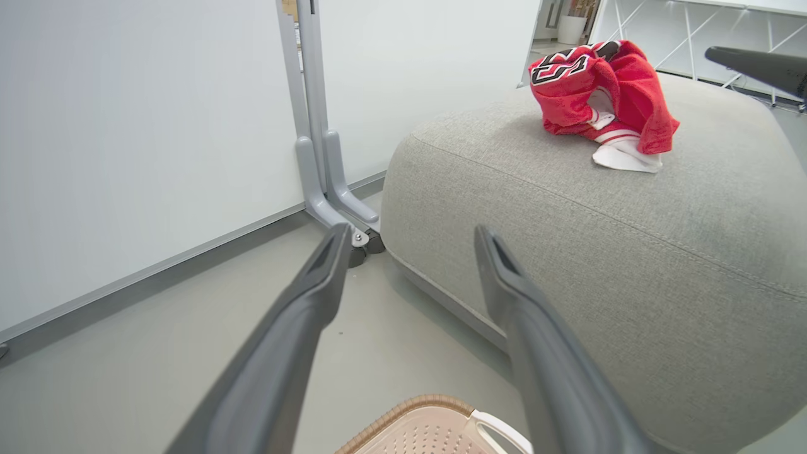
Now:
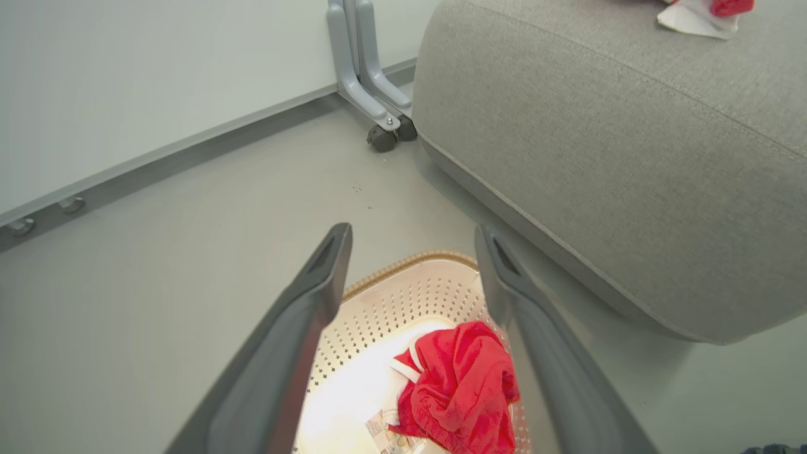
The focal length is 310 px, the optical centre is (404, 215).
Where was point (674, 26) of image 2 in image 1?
[608, 164]
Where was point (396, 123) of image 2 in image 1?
[364, 239]
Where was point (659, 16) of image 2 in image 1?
[594, 156]
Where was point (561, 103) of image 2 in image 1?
[523, 234]
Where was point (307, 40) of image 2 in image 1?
[276, 167]
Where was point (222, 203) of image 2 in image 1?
[175, 340]
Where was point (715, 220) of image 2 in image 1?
[688, 341]
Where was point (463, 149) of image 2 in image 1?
[435, 269]
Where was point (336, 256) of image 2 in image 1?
on the gripper
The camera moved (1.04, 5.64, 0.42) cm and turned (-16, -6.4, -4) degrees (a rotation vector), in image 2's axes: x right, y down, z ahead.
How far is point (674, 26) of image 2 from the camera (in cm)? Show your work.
Same point in image 1: (608, 164)
Lens distortion: too large to triangulate
Depth by eye ≈ 29.1 cm
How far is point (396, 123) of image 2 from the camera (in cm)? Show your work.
Same point in image 1: (364, 239)
Lens distortion: small
Without the rotation = (364, 239) rotated by (16, 6.4, 4) degrees = (400, 150)
Shift in y = 150 - 123 = 27 px
Pixels from centre = 150 - 215 = -65 px
Depth = (focal length × move down - pixels from centre × move ahead) / shift = (310 × 5.64 - (-65) × 0.42) / 27 = (1748.4 - (-27.3)) / 27 = 1775.7 / 27 = 65.8 cm
